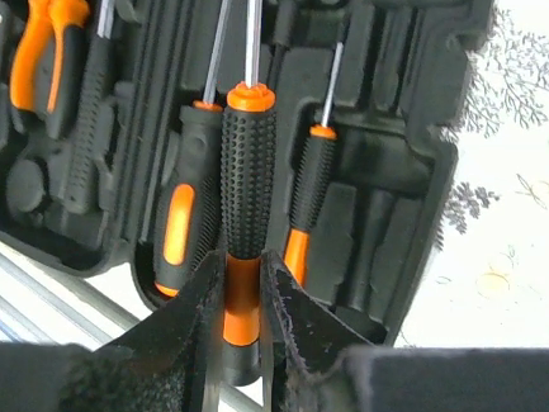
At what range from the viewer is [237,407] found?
26.1cm

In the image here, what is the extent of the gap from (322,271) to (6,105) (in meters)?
0.23

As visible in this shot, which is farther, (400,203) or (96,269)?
(96,269)

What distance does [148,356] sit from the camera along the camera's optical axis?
2.86 inches

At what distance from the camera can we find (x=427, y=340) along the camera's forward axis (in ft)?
0.71

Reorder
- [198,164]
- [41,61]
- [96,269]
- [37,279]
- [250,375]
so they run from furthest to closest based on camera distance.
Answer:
[37,279] > [41,61] > [96,269] > [198,164] > [250,375]

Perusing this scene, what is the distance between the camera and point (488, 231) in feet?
0.67

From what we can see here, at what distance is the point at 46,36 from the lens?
299mm

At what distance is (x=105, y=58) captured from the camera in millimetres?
277

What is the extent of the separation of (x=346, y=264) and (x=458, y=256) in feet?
0.15

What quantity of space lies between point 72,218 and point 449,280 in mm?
225

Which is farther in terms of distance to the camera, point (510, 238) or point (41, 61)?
point (41, 61)

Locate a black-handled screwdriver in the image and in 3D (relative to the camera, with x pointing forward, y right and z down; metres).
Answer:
[247,176], at (0.116, -0.006, -0.007)

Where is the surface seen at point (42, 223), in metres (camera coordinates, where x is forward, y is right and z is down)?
(0.320, -0.154, 0.012)

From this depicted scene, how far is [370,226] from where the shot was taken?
8.09 inches

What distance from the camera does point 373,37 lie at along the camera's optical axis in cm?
20.2

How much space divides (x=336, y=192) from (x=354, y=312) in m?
0.05

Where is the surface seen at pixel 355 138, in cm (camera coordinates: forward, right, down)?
(21.8, 3.5, -2.9)
